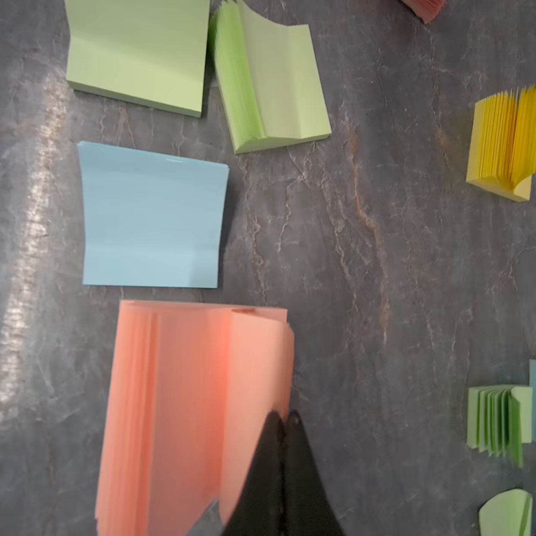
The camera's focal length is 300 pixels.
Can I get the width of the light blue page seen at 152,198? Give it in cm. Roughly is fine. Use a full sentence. Measured across, the light blue page seen at 152,198 comes to 8 cm.
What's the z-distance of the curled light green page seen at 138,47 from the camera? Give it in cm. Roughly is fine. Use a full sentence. The z-distance from the camera to the curled light green page seen at 138,47 is 19 cm.
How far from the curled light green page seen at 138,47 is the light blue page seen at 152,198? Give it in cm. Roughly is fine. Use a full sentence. As the crow flies, the light blue page seen at 152,198 to the curled light green page seen at 138,47 is 9 cm.
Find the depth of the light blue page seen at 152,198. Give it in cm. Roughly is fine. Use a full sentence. The z-distance from the camera to the light blue page seen at 152,198 is 18 cm.
